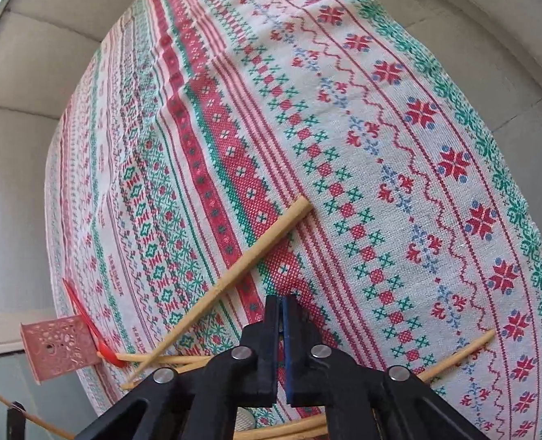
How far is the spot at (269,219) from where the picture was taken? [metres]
The depth is 0.133 metres.
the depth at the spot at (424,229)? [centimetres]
Looks like 9.7 centimetres.
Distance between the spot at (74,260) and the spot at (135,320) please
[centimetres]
16.7 centimetres
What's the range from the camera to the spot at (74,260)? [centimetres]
Estimated at 26.1 centimetres.
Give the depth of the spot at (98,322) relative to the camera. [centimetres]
About 22.8 centimetres from the camera.
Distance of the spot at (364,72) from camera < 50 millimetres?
Nope.
